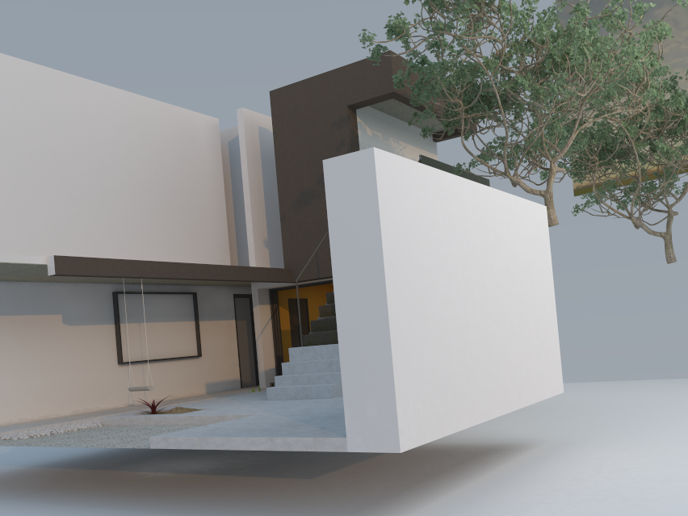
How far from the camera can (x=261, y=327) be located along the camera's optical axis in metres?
14.6

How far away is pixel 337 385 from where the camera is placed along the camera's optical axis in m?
9.76

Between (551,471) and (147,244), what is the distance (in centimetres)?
893

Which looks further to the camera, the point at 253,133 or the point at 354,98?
the point at 253,133

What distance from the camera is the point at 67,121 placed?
1242 centimetres

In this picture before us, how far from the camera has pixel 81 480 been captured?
9.18 metres

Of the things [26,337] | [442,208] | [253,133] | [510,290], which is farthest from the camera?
[253,133]

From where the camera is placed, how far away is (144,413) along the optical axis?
10.0 m

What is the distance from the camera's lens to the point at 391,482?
288 inches

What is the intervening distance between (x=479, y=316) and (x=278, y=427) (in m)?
2.22

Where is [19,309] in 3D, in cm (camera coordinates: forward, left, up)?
(1112, 505, -81)

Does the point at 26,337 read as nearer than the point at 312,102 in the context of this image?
Yes

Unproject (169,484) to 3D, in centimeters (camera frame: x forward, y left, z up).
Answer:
(834, 209, -270)

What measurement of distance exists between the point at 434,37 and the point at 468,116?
1350mm

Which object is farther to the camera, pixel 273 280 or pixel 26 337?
pixel 273 280

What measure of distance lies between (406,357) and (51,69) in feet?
31.1

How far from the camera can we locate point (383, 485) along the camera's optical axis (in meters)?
7.19

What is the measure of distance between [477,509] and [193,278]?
22.9ft

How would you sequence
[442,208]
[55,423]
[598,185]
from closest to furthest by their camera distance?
[442,208] < [55,423] < [598,185]

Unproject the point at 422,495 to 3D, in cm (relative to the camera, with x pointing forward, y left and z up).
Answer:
(660, -75, -225)

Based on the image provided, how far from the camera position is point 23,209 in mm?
11454

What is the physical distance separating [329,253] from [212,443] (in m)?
7.18

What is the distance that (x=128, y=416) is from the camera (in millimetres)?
9576
